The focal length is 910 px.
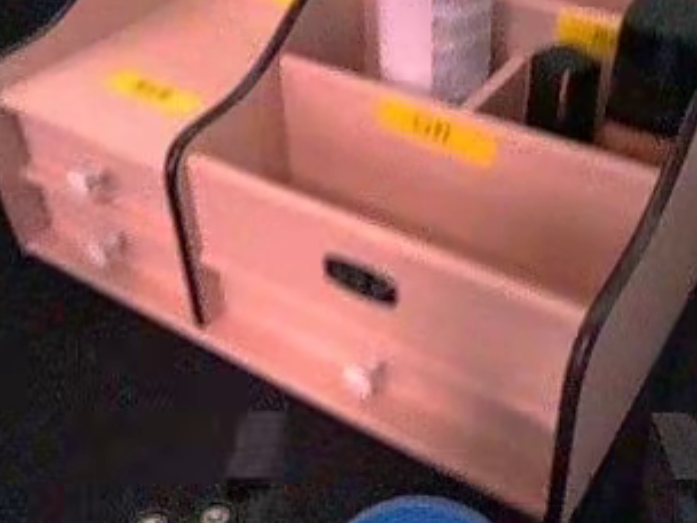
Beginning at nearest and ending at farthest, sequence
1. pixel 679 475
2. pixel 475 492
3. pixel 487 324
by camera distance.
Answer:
1. pixel 679 475
2. pixel 487 324
3. pixel 475 492

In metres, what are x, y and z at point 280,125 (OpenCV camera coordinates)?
(-0.028, -0.057, 0.373)

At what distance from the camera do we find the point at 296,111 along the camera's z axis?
1.204 feet

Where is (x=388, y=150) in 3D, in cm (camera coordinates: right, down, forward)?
(1.6, -4.3, 34.8)

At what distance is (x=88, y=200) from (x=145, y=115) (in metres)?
0.047

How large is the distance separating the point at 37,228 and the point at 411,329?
0.686 ft

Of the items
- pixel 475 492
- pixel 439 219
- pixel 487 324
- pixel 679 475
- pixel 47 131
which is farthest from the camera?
pixel 47 131

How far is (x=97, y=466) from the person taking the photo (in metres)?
0.348

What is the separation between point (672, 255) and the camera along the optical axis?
31.9 centimetres

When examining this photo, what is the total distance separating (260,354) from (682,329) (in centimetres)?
17.5

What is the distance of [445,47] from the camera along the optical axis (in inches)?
12.83

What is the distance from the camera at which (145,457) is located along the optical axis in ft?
1.148

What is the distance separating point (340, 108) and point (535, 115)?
76 mm

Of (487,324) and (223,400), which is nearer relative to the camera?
(487,324)

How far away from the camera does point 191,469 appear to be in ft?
1.131

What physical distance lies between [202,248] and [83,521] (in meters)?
0.104

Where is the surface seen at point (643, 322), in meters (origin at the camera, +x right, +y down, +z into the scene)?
(0.101, 0.021, 0.307)

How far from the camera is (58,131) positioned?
0.376 m

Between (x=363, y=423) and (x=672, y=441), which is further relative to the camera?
(x=363, y=423)

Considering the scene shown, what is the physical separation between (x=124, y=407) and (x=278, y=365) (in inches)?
2.40

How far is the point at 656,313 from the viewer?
32.9 centimetres

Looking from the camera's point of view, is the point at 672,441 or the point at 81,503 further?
the point at 81,503

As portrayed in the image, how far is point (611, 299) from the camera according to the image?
257 millimetres
